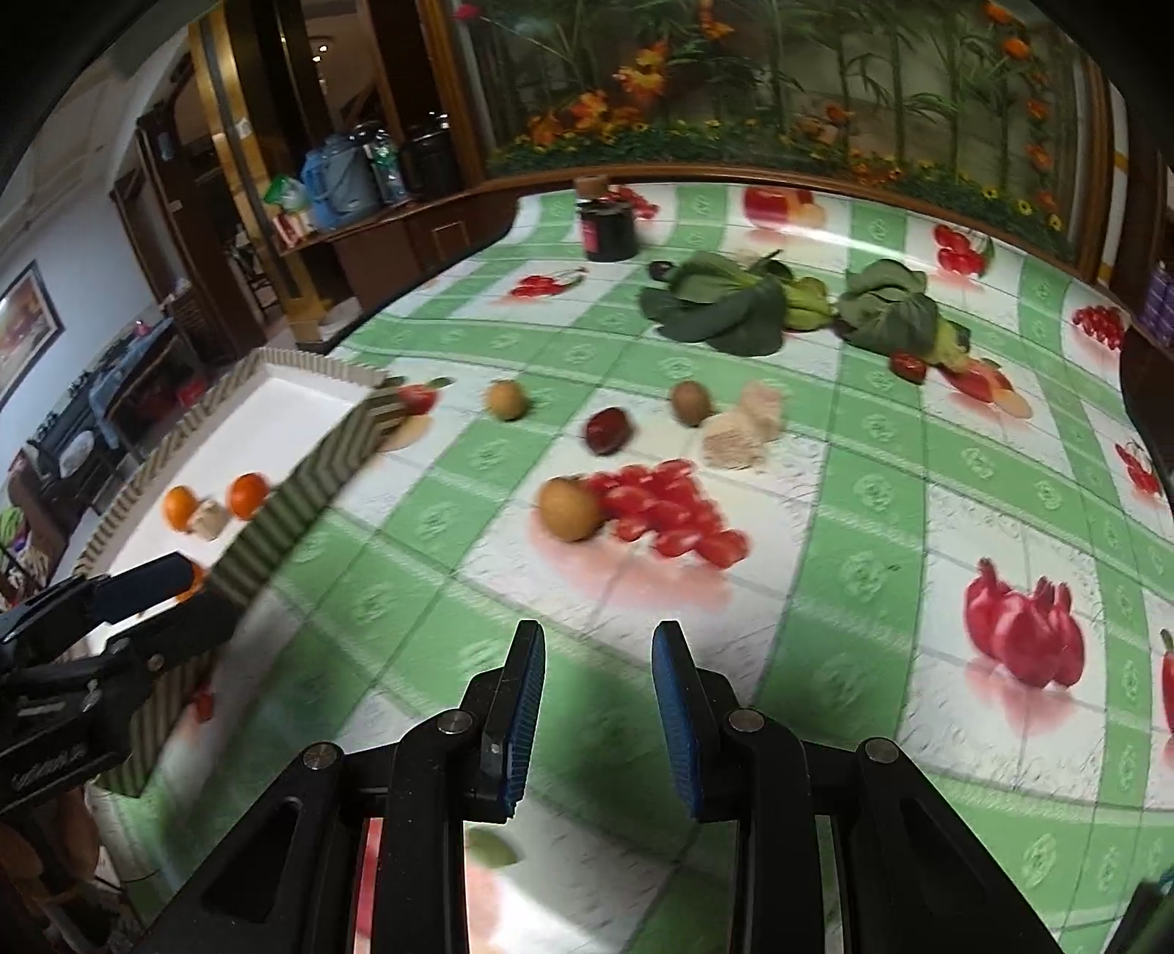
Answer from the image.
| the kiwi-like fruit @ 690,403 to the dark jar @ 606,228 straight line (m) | 0.277 |
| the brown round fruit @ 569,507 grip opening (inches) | 1.0 |
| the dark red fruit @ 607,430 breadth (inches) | 1.1 |
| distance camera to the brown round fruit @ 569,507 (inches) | 7.3 |
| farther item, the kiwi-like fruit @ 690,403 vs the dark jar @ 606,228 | dark jar |
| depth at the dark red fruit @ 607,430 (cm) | 21.6 |
